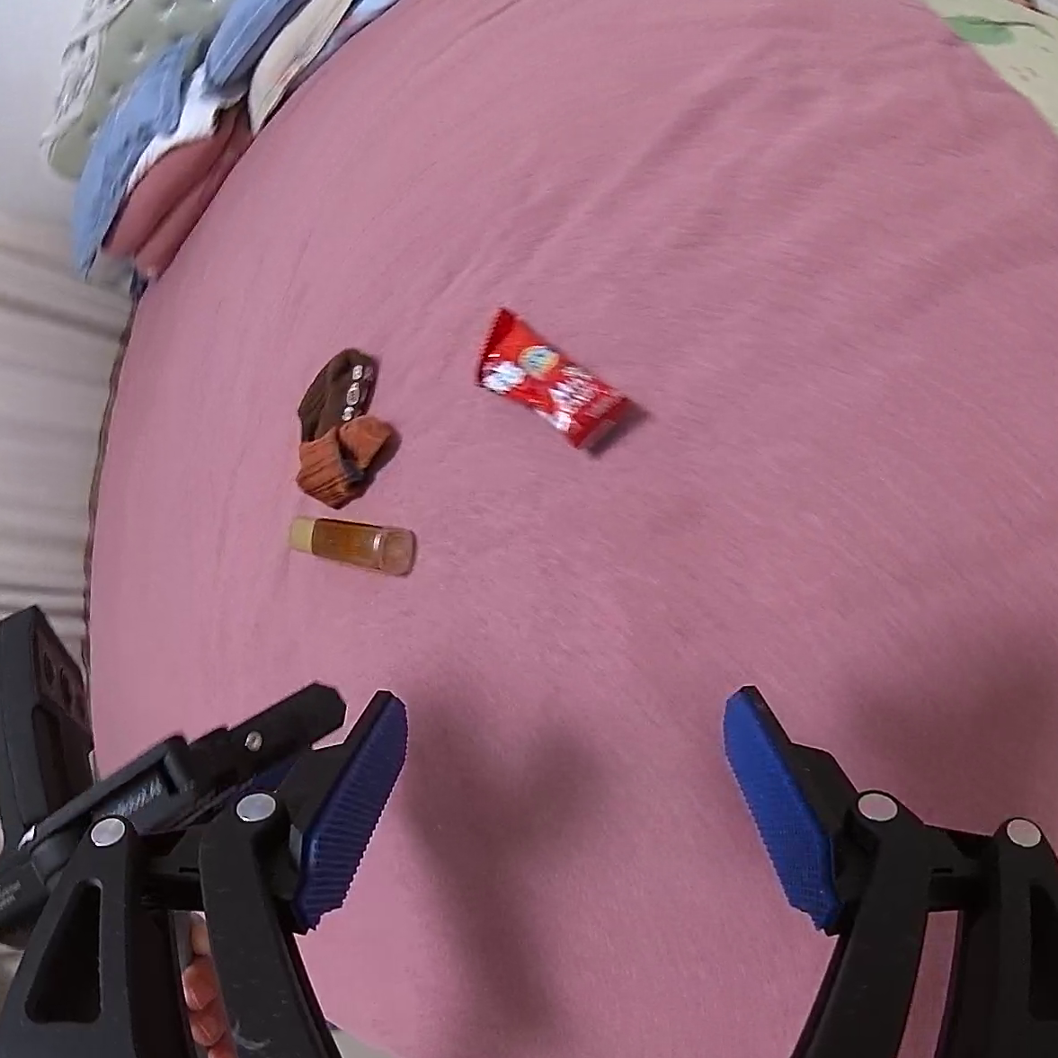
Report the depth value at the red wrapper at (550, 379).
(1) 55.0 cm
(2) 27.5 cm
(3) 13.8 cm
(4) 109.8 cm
2
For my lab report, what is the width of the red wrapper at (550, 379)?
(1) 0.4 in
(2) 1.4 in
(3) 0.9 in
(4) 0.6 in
2
